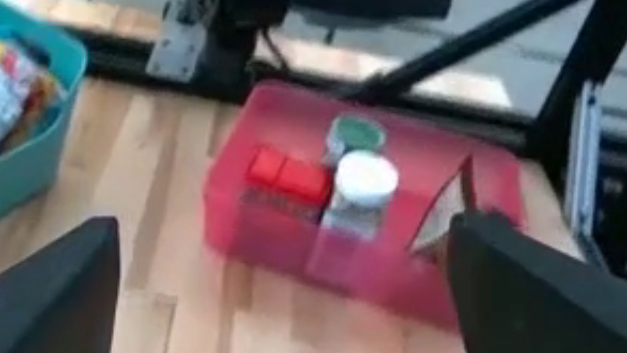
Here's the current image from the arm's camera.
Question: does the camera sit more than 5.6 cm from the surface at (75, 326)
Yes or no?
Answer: yes

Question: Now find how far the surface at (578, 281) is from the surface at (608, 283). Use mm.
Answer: It comes to 3 mm.

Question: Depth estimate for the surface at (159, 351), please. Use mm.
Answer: I'd estimate 484 mm.

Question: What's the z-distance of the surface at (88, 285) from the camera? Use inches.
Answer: 3.4 in.

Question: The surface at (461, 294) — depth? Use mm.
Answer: About 107 mm.

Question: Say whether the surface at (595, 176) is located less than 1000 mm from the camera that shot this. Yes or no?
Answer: yes

